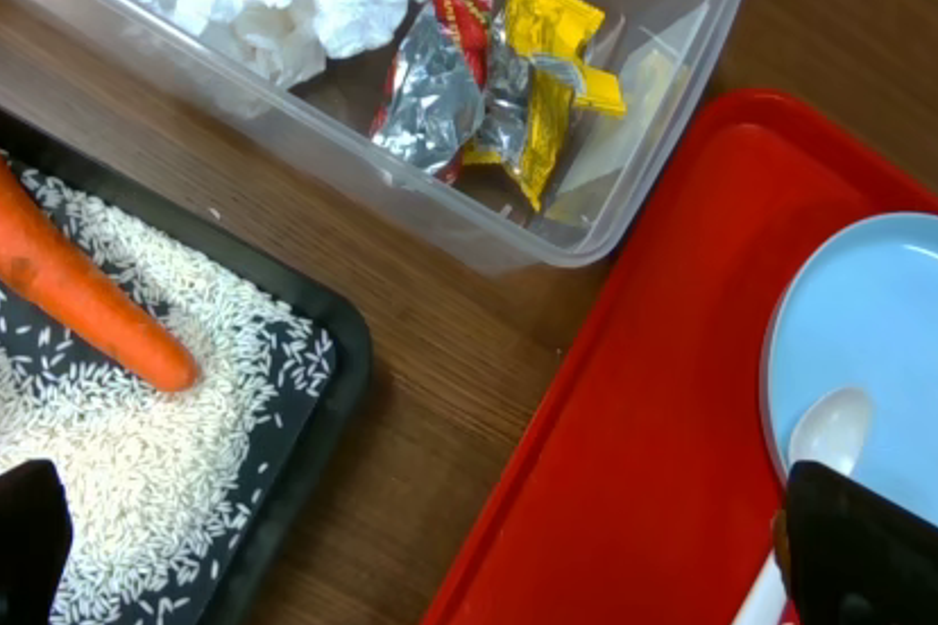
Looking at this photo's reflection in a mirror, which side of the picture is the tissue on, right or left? right
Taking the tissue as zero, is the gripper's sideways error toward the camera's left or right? right
